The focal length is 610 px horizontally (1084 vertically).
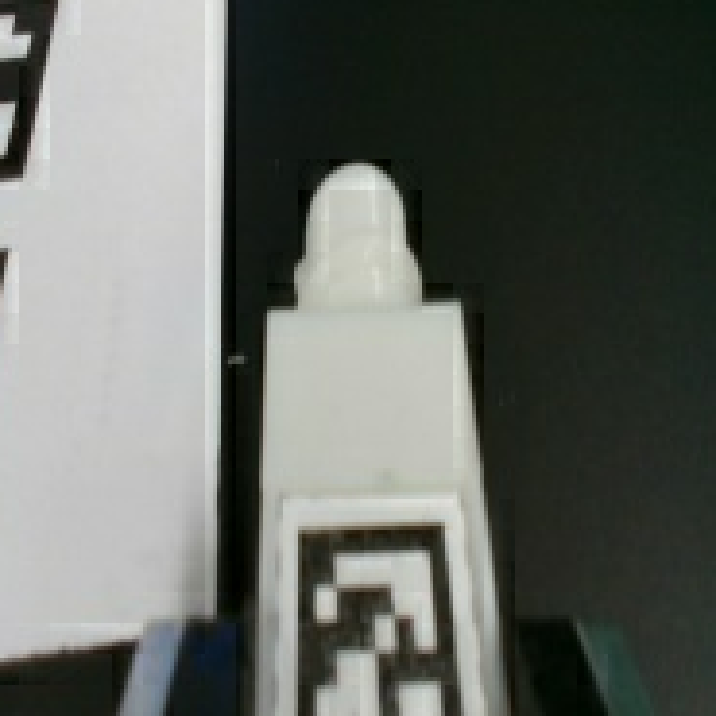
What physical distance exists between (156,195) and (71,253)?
0.067 feet

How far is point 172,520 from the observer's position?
113 mm

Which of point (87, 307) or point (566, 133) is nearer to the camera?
point (87, 307)

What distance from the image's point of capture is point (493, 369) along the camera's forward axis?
0.13 m

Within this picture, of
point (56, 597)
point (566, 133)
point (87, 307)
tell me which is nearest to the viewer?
point (56, 597)

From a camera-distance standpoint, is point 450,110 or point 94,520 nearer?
point 94,520

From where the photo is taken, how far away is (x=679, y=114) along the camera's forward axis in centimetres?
16.3

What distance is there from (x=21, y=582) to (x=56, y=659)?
0.01 m

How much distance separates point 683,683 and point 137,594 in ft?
0.31

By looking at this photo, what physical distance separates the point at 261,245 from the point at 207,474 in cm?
3.7

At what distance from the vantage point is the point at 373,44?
6.79 inches

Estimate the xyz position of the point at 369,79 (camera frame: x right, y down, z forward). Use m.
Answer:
(0.003, -0.043, 0.167)

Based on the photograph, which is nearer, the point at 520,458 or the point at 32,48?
the point at 520,458

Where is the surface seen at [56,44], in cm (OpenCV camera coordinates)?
(-8.4, -4.9, 16.7)

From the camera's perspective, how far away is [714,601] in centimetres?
11.1

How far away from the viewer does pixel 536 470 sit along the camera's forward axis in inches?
4.74

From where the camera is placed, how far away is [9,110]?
156 millimetres

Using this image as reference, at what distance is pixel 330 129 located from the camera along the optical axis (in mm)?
158

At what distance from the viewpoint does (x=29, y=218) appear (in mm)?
141

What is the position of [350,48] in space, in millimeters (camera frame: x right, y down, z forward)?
(-2, -49, 172)

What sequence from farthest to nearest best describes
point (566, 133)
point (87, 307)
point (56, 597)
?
1. point (566, 133)
2. point (87, 307)
3. point (56, 597)

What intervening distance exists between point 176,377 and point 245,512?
24 mm

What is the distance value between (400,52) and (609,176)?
58 mm
